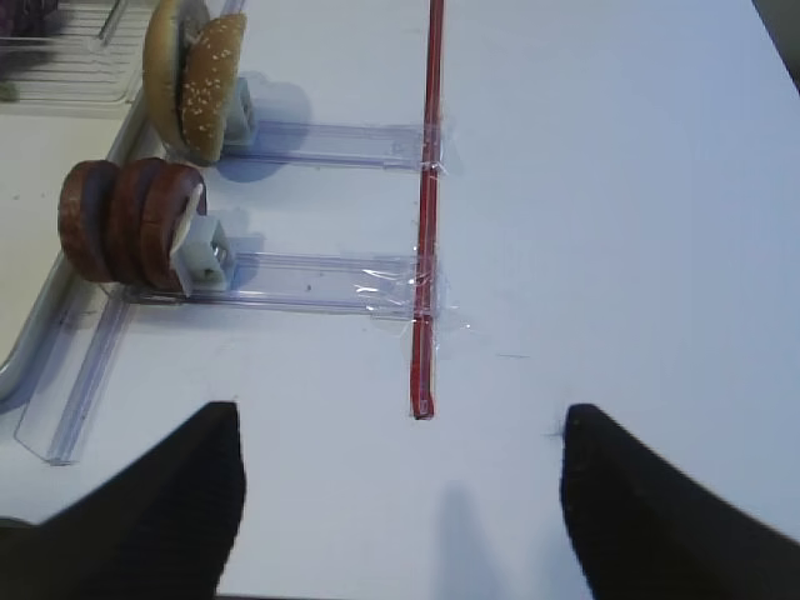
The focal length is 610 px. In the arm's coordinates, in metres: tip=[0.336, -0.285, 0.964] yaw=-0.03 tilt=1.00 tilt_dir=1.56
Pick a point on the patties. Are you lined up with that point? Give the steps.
Patties: pixel (126, 220)
Going straight down, the gripper lands at: (409, 589)
Error right in the image: about -0.128 m
Error up in the image: about 0.142 m
Image right, in the arm's axes = (cos(yaw), sin(yaw)) = (cos(-0.03), sin(-0.03)) = (1.000, -0.030)
Image up, in the arm's axes = (-sin(yaw), cos(yaw)) = (0.030, 1.000)
Move = error right * image right + error up * image up = -0.128 * (1.000, -0.030) + 0.142 * (0.030, 1.000) = (-0.124, 0.146) m
Target = tip + move = (0.336, -0.285) + (-0.124, 0.146) = (0.212, -0.139) m
Distance to move = sqrt((-0.124)^2 + 0.146^2) = 0.192 m
Lined up (within 0.02 m)? 0.192 >= 0.02, so no
